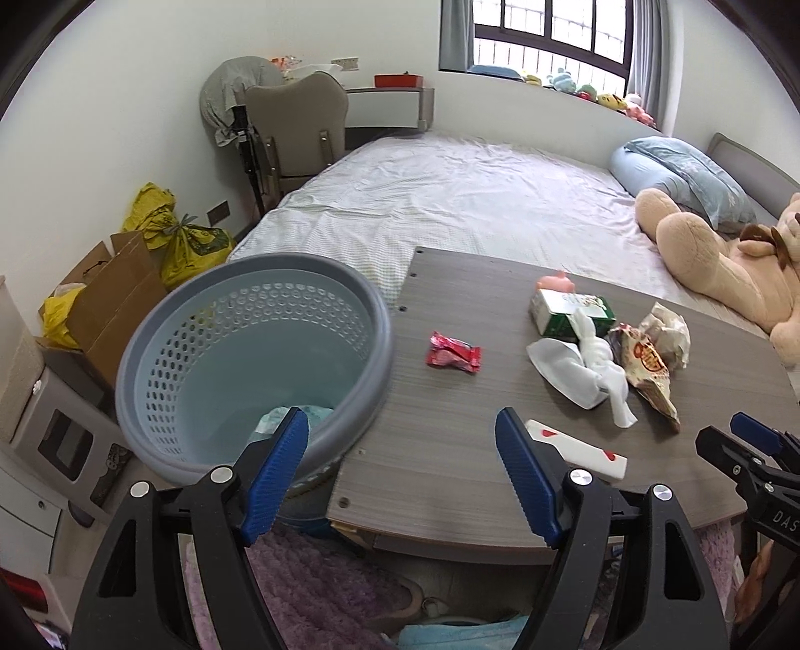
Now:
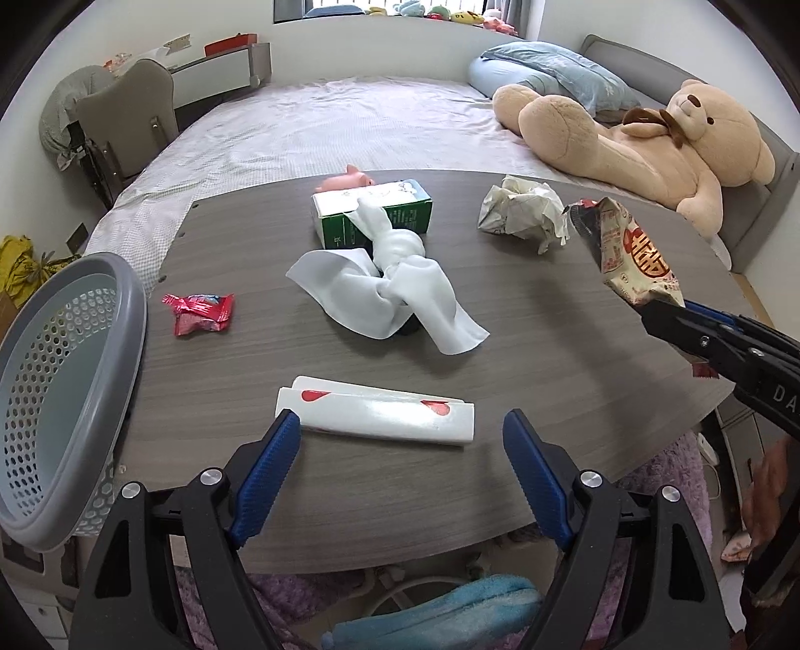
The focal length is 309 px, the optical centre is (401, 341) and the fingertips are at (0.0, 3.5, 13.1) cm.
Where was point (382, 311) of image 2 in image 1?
[593, 392]
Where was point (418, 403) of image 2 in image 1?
[601, 451]
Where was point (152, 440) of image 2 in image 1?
[402, 437]
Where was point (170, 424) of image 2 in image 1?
[423, 429]
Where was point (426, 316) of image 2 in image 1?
[615, 401]
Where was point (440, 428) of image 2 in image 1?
[610, 468]
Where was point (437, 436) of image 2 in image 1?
[607, 472]
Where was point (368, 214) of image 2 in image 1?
[582, 321]
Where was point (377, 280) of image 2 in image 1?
[593, 372]
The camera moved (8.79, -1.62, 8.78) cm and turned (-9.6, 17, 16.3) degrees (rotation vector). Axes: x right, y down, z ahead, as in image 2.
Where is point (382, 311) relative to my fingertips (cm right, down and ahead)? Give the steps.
In image 1: (593, 392)
Lens distortion: too large to triangulate
Depth by eye ≈ 13.9 cm
Right of the camera = (x - centre x) * depth / focal length = (382 - 401) * 13.9 / 309 = -0.9 cm
Down from the camera = (y - centre y) * depth / focal length = (311 - 341) * 13.9 / 309 = -1.3 cm
From the fingertips = (right, down, depth) - fingertips = (-0.9, -1.3, 13.9) - (0.0, 3.5, 13.1) = (-0.9, -4.8, 0.8) cm
Would closing now pinch that exact spot? no
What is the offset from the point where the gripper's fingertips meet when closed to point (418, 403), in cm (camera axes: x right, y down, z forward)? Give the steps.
In image 1: (601, 451)
Lens distortion: too large to triangulate
Depth by eye ≈ 13.0 cm
Right of the camera = (x - centre x) * depth / focal length = (418 - 401) * 13.0 / 309 = 0.7 cm
Down from the camera = (y - centre y) * depth / focal length = (403 - 341) * 13.0 / 309 = 2.6 cm
From the fingertips = (right, down, depth) - fingertips = (0.7, 2.6, 13.0) - (0.0, 3.5, 13.1) = (0.7, -0.9, -0.1) cm
Would closing now pinch that exact spot? yes
